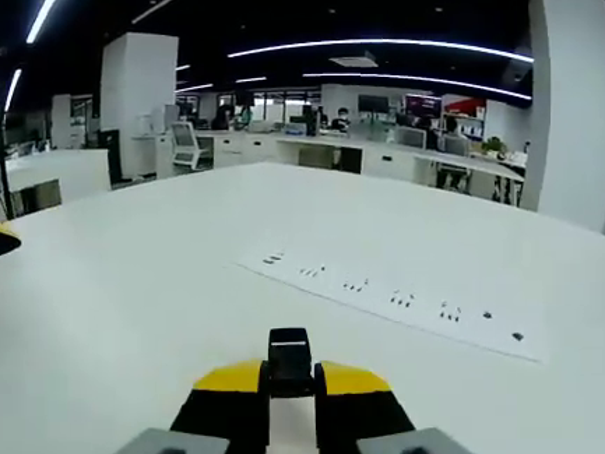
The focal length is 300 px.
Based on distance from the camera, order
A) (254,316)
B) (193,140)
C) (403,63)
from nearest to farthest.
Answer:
(254,316), (193,140), (403,63)

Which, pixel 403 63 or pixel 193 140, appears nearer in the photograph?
pixel 193 140

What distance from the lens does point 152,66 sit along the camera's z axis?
12.009ft

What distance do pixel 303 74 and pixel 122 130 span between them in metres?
3.26

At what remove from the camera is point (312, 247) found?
12.72 inches

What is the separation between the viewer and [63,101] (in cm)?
386.3

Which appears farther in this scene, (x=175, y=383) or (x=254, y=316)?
(x=254, y=316)

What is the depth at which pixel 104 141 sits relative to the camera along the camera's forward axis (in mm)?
3679

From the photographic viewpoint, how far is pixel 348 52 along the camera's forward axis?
14.943ft

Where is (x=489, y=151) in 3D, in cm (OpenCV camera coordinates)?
(283.2, -115.9, 372.2)

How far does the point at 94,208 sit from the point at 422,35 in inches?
185.52

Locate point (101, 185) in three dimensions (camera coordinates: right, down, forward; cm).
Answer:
(-138.2, -30.4, 168.6)

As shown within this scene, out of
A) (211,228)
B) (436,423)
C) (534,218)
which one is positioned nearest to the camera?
(436,423)

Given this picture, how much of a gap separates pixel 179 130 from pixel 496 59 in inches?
191.13

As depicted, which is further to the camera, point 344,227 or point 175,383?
point 344,227

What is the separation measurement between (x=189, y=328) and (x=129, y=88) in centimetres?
462.3

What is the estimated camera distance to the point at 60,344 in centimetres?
14.5

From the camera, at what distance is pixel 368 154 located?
7.164 ft

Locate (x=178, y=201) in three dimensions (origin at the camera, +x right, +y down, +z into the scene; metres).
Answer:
(-0.218, -0.046, 0.487)

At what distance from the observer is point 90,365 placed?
136 mm

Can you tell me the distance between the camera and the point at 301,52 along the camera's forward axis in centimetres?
468.4

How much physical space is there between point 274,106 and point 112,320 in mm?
5466

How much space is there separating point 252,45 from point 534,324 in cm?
569.0
